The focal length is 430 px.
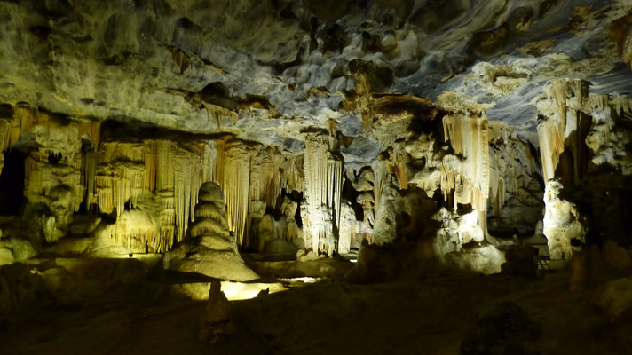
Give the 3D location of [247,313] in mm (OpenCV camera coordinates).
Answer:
(-1141, 2260, 7086)

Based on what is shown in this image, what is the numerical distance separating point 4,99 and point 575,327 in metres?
15.0

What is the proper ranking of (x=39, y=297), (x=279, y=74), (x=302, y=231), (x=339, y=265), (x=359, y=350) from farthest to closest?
(x=302, y=231) → (x=339, y=265) → (x=279, y=74) → (x=39, y=297) → (x=359, y=350)

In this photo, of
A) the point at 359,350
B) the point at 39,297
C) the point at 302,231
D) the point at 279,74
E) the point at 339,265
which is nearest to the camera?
the point at 359,350

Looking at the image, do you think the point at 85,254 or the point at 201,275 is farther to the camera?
the point at 85,254

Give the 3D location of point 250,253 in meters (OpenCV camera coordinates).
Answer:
(-2.56, 2.98, 16.75)

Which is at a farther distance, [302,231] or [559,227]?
[302,231]

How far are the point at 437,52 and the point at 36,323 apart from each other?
10.1 metres

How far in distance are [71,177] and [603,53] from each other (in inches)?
636

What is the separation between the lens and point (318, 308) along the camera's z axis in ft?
24.5

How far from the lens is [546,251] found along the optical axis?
15734 mm

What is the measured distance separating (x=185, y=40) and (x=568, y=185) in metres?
11.0

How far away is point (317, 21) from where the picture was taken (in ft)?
30.0

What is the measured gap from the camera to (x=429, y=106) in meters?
13.3

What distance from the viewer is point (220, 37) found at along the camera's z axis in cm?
959

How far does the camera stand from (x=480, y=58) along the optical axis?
10336 millimetres

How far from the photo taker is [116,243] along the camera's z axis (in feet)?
44.1

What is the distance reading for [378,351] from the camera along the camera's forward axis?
238 inches

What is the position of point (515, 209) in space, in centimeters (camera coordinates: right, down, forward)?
(842, 137, 1806)

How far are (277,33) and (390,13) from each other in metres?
2.47

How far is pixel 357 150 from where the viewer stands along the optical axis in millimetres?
18375

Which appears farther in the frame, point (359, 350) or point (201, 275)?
point (201, 275)

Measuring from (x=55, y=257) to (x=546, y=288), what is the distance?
38.6 ft
